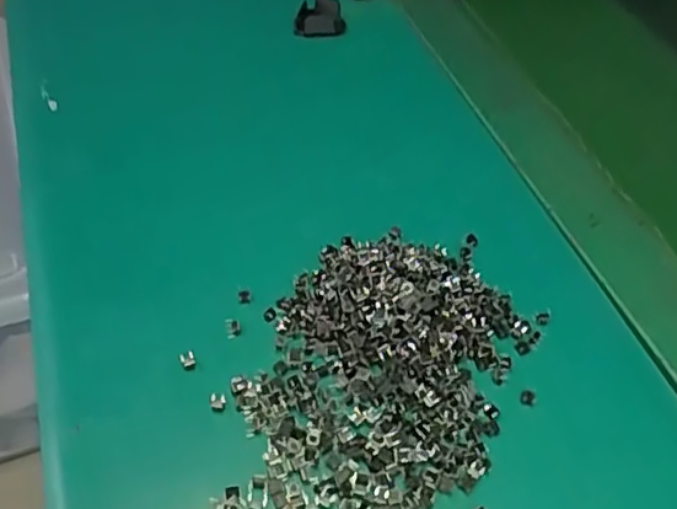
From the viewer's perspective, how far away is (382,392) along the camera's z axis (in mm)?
347

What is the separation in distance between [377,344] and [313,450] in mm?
64

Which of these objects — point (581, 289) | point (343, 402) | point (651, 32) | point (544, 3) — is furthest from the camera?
point (651, 32)

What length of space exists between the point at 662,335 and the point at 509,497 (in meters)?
0.133

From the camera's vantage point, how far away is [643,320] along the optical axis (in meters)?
0.392

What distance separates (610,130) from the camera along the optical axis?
835 millimetres

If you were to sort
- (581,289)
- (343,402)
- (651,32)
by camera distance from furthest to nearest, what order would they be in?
(651,32)
(581,289)
(343,402)

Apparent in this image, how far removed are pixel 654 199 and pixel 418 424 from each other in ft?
2.252

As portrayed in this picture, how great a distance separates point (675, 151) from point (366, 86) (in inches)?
17.05

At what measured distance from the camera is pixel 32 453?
109.3cm

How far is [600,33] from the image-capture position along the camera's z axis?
0.734 metres

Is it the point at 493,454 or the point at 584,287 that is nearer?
the point at 493,454

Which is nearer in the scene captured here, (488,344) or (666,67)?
(488,344)

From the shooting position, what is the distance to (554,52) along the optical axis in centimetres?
73.7

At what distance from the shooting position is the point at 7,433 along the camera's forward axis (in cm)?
105.5

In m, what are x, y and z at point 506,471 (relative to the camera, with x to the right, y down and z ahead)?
(0.077, 0.099, 0.328)

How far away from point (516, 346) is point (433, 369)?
0.051 metres

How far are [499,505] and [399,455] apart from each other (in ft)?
0.158

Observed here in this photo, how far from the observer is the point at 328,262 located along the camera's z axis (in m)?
0.393

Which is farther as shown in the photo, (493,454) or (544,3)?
(544,3)

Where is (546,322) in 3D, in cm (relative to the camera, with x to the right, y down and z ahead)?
(11.2, 3.7, 38.7)

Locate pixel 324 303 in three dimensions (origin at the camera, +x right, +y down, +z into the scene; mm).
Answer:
(-7, 26, 375)

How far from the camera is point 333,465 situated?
0.324 m
